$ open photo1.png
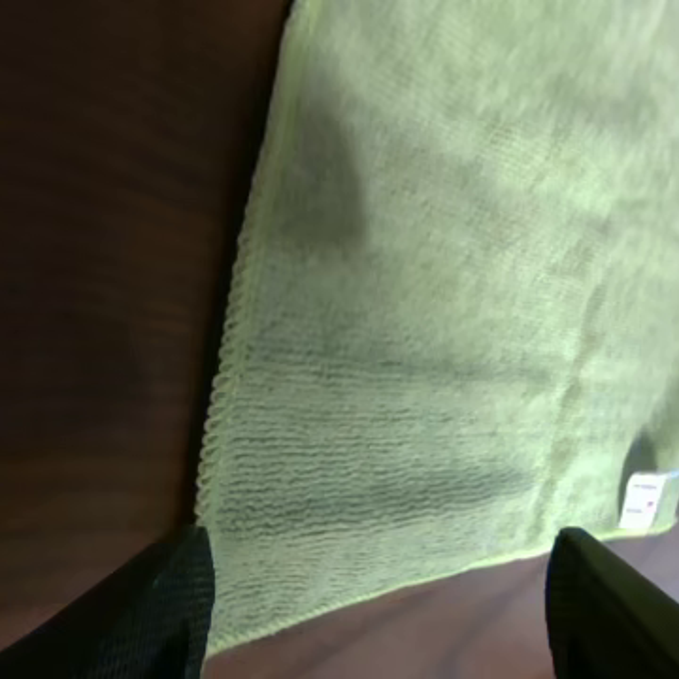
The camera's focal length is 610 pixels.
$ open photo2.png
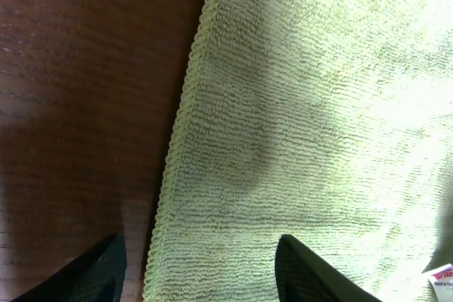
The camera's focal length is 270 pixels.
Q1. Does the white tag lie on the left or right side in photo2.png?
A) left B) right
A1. B) right

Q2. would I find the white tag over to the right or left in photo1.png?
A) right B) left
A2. A) right

